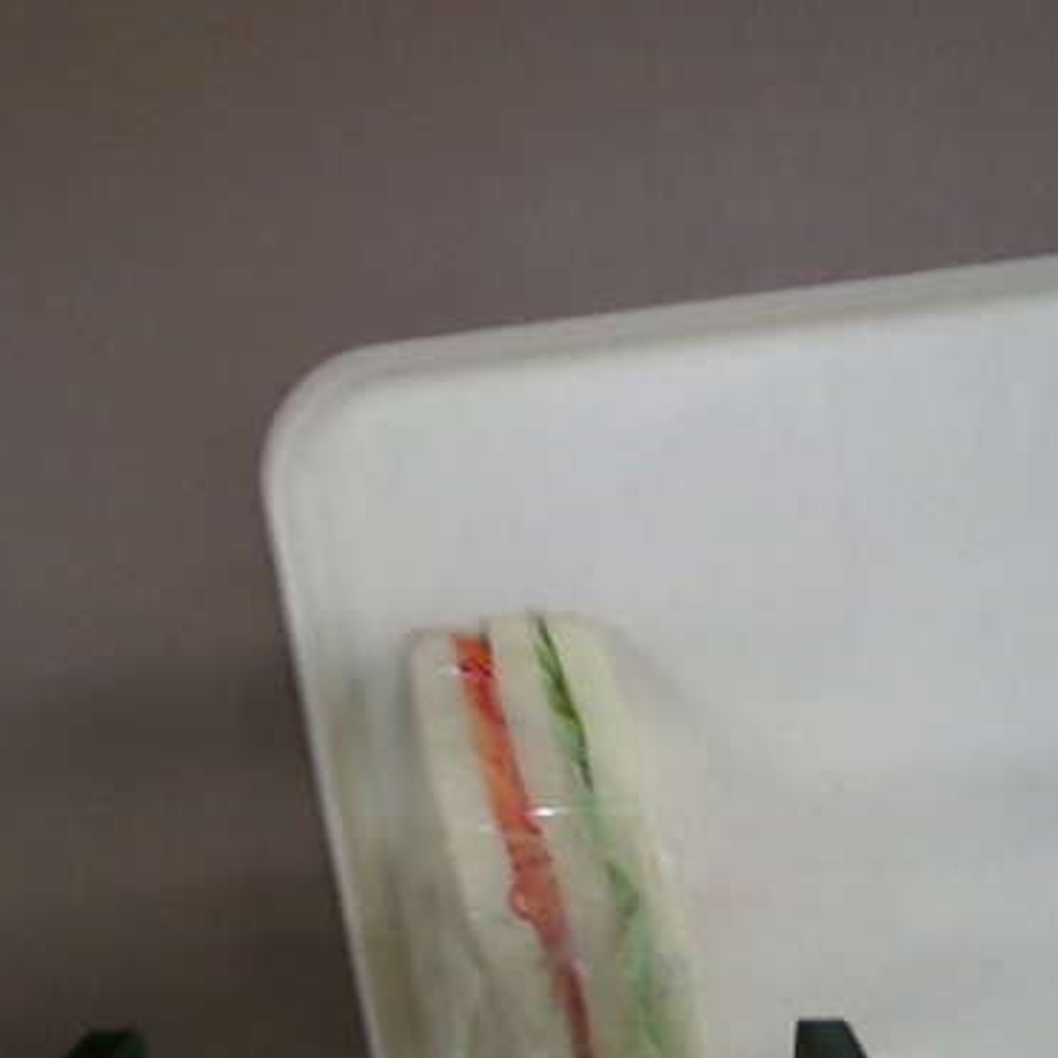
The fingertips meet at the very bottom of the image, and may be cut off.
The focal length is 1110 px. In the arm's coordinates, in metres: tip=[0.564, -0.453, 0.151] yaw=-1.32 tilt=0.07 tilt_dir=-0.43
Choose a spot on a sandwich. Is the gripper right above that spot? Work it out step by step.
Sandwich: pixel (554, 939)
Where the gripper would land: (550, 847)
Offset right in the picture ≈ 0.001 m
Offset up in the picture ≈ -0.017 m
Picture right, in the arm's axes = (cos(yaw), sin(yaw)) = (cos(-1.32), sin(-1.32)) = (0.248, -0.969)
Picture up, in the arm's axes = (-sin(yaw), cos(yaw)) = (0.969, 0.248)
Move = offset right × picture right + offset up × picture up = 0.001 × (0.248, -0.969) + (-0.017) × (0.969, 0.248) = (-0.016, -0.005) m
Target = tip + move = (0.564, -0.453) + (-0.016, -0.005) = (0.548, -0.458) m
Distance to move = √((-0.016)² + (-0.005)²) = 0.017 m
Lined up (within 0.02 m)? 0.017 < 0.02, so yes
